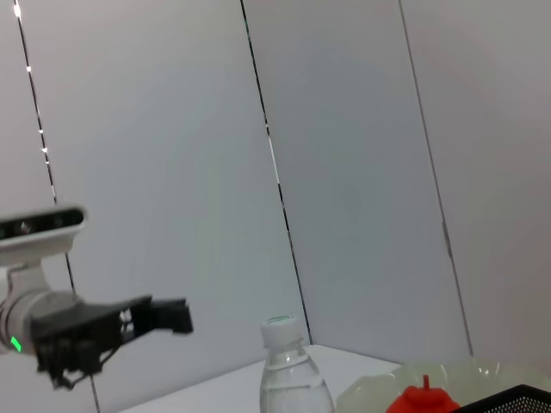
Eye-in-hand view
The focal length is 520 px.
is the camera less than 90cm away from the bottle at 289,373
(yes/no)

Yes.

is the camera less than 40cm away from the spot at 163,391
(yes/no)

No.

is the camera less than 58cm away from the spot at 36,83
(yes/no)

No.

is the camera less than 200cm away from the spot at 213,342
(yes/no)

Yes.

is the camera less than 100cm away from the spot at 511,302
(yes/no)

Yes.

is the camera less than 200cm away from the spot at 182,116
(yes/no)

Yes.

